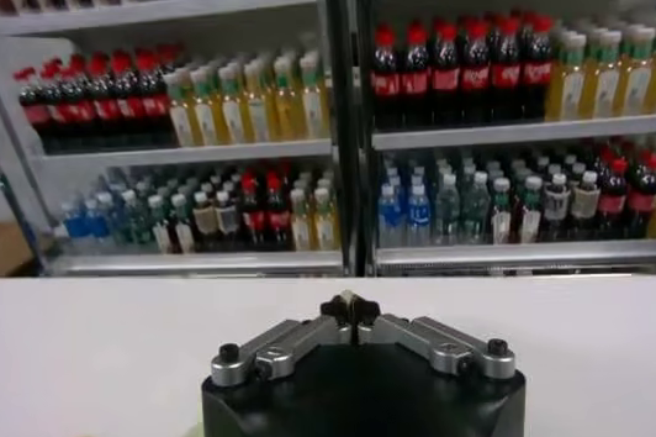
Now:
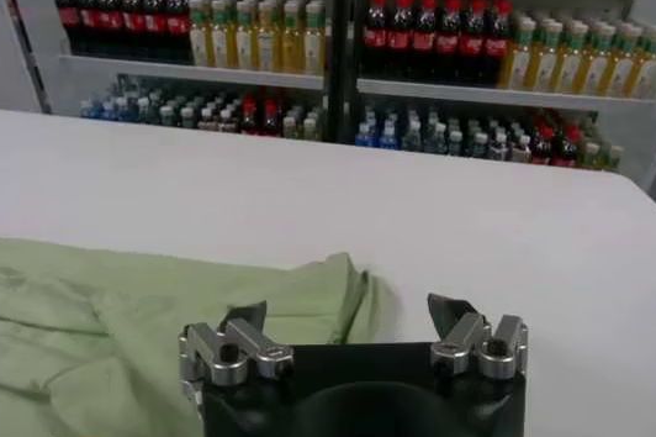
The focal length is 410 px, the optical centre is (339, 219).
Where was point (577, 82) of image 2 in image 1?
[650, 98]
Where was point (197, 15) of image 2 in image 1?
[176, 91]
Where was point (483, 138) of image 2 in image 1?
[537, 183]
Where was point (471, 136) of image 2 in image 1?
[521, 181]
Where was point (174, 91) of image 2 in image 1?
[166, 175]
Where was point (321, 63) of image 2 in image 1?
[325, 123]
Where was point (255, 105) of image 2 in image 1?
[257, 180]
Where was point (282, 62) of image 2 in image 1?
[280, 128]
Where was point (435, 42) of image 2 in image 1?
[461, 79]
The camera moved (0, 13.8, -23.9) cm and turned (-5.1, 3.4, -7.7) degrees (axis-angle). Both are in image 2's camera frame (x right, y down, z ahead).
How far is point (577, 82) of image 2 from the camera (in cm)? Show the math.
Same point in image 1: (650, 98)
Lens distortion: small
Without the rotation = (650, 98) rotated by (5.1, -3.4, 7.7) degrees = (636, 105)
Parallax in x = 636 − 577 = 59 px
Pixels from centre = 636 − 339 = 297 px
Depth = (focal length × move right − pixels from centre × move ahead) / parallax = (410 × 0 − 297 × (-23.9)) / 59 = (0 − (-7098.3)) / 59 = 7098.3 / 59 = 120.3 cm
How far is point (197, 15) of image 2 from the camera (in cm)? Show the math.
Same point in image 1: (176, 91)
Lens distortion: small
Without the rotation = (176, 91) rotated by (5.1, -3.4, 7.7) degrees = (163, 22)
Parallax in x = 163 − 197 = -34 px
Pixels from centre = 163 − 339 = -176 px
Depth = (focal length × move right − pixels from centre × move ahead) / parallax = (410 × 0 − (-176) × (-23.9)) / (-34) = (0 − 4206.4) / (-34) = -4206.4 / (-34) = 123.7 cm
